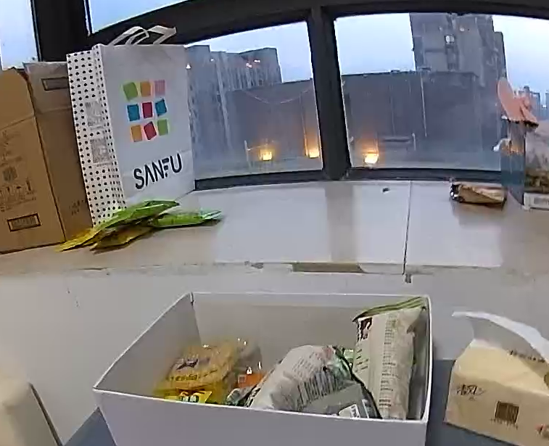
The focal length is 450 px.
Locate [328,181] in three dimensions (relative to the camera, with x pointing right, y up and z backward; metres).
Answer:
(0.126, 0.101, -1.062)

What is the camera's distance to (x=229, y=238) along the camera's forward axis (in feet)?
2.31

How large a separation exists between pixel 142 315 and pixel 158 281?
0.238 feet

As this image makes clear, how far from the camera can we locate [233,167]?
3.879 feet

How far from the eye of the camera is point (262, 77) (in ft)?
3.59

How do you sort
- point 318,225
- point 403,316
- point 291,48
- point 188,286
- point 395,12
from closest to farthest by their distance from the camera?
point 403,316
point 188,286
point 318,225
point 395,12
point 291,48

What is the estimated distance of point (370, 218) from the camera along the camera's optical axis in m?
0.72

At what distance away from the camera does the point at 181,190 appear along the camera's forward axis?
1.12 meters

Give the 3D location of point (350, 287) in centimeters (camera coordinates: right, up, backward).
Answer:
(9.4, -7.8, -54.4)

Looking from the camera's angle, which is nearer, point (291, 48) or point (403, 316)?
point (403, 316)

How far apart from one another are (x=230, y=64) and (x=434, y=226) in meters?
0.71

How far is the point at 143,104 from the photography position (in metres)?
0.97

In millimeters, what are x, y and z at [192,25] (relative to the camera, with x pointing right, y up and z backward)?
(-203, 520, -1064)

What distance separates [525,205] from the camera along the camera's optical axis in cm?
72.2

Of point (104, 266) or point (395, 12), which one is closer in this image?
point (104, 266)

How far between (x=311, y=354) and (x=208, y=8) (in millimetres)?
944

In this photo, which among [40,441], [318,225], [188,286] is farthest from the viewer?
[40,441]

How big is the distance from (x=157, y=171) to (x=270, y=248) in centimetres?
50.8

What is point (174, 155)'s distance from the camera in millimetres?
1093

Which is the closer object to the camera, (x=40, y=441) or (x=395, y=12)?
(x=40, y=441)

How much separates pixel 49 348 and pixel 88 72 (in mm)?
564

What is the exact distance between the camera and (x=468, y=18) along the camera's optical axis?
895 millimetres

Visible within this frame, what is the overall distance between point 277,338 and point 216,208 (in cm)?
46.2
